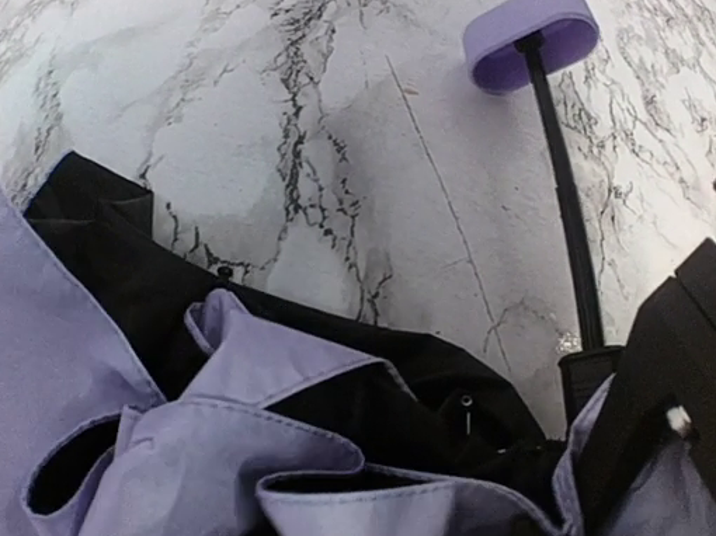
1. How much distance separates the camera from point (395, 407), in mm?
about 103 mm
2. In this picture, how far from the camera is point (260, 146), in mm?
about 151 mm
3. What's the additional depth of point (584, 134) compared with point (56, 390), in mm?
about 68 mm
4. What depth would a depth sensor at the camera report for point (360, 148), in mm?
about 156 mm
